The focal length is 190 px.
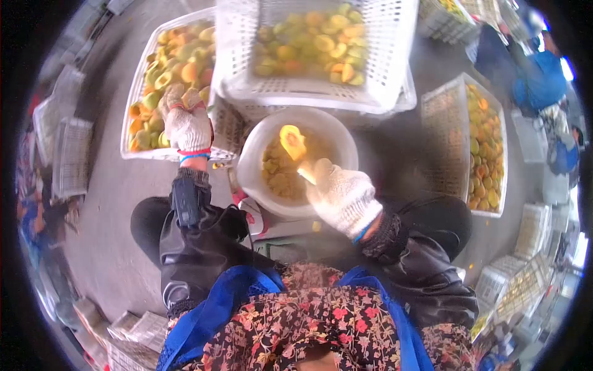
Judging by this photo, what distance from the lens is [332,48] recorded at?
417mm

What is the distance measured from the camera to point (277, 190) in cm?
59.5

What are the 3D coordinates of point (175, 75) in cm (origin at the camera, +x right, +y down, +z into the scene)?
(-34.3, -30.6, 34.5)

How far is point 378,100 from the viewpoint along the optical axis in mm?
368

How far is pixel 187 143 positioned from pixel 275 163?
328mm

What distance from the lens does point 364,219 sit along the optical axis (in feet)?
0.86

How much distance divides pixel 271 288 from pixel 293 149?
0.23m

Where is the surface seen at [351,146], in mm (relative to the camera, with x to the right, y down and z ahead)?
(116, -107, 452)

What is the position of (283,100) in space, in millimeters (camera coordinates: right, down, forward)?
(-43, -177, 346)

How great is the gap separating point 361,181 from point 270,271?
0.745ft

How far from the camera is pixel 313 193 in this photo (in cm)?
29.3

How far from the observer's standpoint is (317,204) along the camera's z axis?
28.8 centimetres

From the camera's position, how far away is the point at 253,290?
0.27 m

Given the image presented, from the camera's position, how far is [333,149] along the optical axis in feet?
1.80

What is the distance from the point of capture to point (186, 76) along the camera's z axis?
0.36m
